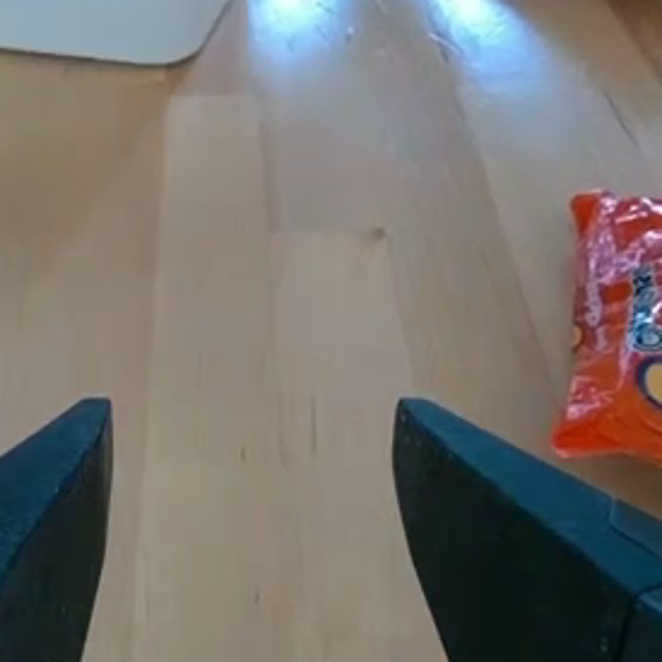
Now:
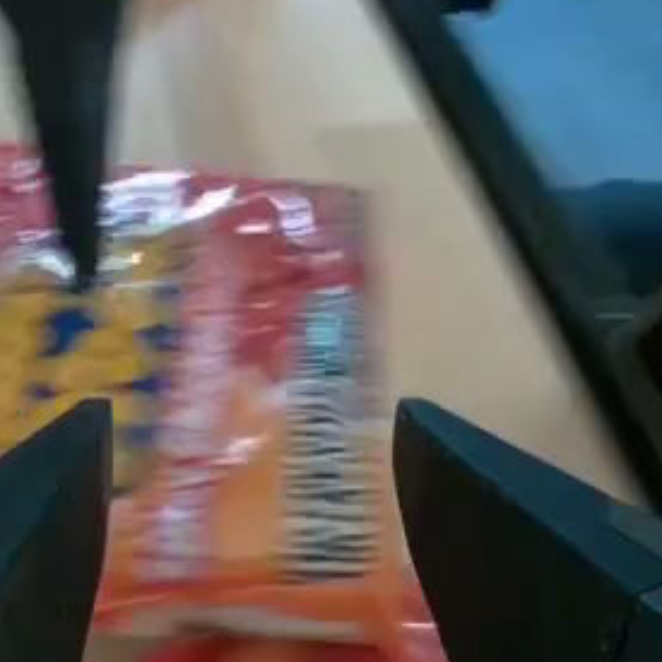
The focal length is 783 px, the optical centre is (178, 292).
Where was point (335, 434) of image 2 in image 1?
out of view
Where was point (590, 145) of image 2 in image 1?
out of view
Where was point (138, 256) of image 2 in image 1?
out of view
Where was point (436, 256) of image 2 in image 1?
out of view
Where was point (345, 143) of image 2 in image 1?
out of view
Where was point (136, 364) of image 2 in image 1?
out of view
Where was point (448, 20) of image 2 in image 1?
out of view
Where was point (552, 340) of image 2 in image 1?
out of view
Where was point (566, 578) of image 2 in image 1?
on the gripper
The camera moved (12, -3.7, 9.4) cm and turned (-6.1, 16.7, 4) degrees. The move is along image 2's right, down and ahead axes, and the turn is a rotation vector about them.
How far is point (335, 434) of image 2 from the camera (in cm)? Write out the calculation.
In image 1: out of view, so can't triangulate
Depth ≈ 15.0 cm
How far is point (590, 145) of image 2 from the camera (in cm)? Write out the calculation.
In image 1: out of view, so can't triangulate
Depth ≈ 150.9 cm
